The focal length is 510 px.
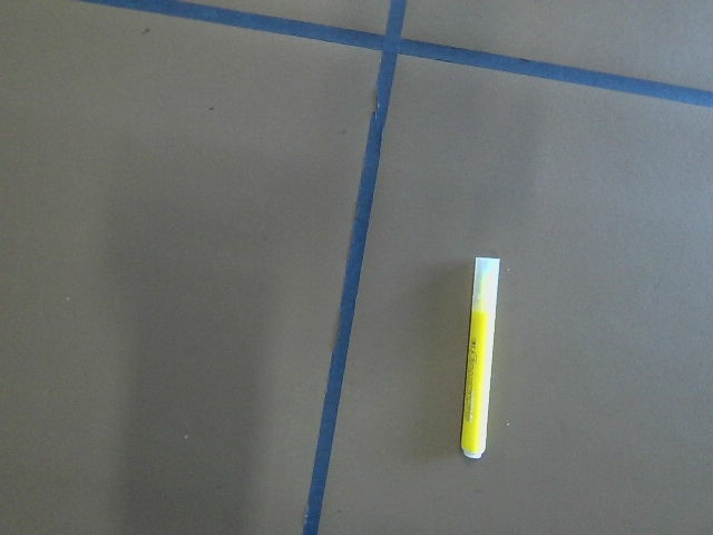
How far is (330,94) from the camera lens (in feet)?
1.107

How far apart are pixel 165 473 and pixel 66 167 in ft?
0.700

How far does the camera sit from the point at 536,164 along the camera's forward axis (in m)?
0.342

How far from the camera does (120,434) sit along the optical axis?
34.5 cm

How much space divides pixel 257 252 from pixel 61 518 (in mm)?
225

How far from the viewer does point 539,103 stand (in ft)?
1.116

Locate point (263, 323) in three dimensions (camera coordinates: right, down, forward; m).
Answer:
(-0.063, 0.039, 0.344)

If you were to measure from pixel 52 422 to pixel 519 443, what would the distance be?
0.315 meters

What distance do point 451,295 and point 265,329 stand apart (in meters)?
0.126

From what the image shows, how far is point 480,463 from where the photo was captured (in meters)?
0.351

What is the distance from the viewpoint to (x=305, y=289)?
343 mm

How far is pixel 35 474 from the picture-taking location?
346 mm

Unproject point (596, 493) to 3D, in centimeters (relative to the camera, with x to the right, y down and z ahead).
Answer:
(16.4, 15.7, 35.4)

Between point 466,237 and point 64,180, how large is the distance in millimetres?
267

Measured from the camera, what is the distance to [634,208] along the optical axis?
1.131 feet

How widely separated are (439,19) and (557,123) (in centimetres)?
10.3

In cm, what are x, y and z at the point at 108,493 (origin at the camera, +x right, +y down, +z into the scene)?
(-16.8, 15.4, 34.7)

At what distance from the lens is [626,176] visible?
344 mm
